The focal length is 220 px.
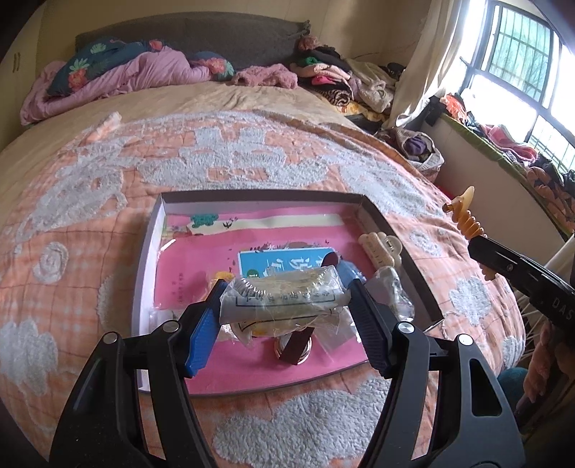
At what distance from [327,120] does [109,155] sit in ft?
2.414

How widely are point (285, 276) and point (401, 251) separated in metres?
0.209

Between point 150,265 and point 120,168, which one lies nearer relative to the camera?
point 150,265

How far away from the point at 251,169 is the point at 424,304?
1.146ft

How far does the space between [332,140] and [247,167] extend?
0.333 m

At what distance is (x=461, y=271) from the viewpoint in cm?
30.4

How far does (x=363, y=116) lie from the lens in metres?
1.456

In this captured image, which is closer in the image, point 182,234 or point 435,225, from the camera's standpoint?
point 182,234

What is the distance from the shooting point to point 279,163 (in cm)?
42.7

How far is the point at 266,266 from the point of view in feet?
0.780

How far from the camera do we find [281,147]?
491 mm

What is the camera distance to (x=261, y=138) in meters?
0.506

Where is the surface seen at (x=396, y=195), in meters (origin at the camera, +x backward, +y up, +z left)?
(-0.443, 0.075, -0.240)

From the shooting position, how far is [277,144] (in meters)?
0.499

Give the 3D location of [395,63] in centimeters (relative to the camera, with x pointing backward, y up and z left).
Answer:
(-144.1, 153.6, -100.0)

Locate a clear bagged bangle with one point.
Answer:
(284, 293)

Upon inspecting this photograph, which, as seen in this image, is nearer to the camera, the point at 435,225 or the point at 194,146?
the point at 435,225

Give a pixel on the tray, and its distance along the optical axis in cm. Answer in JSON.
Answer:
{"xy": [203, 258], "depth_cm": 23.0}

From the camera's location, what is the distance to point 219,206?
278 millimetres
